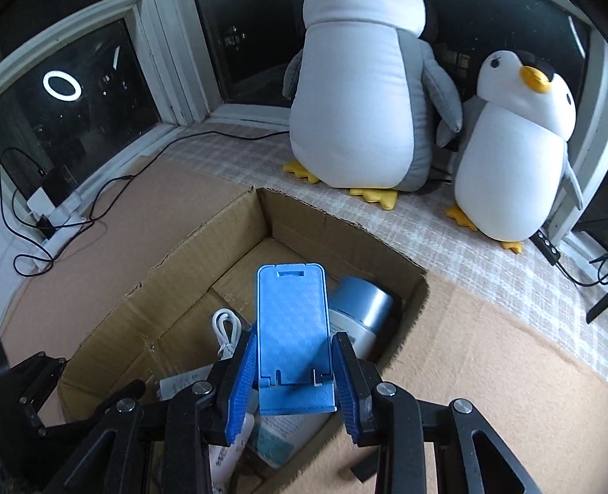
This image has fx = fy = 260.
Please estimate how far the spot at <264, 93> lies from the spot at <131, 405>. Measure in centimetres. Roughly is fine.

about 53 centimetres

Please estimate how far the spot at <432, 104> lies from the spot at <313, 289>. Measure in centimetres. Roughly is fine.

about 23 centimetres

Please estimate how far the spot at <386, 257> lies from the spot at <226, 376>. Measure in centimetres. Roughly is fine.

about 13 centimetres

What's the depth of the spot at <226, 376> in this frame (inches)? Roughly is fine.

about 3 inches

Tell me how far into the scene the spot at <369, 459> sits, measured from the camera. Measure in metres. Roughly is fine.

about 0.13 metres

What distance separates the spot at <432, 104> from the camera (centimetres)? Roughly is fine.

about 22 centimetres

